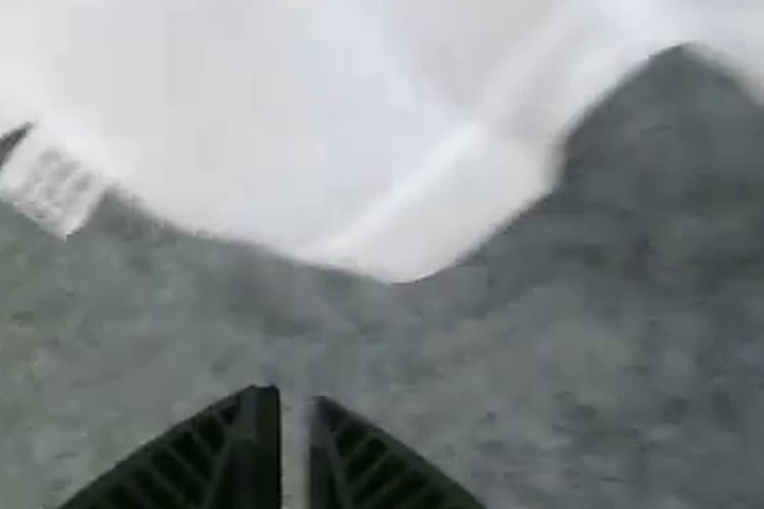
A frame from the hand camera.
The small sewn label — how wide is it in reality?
19mm
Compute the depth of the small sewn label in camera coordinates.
182mm
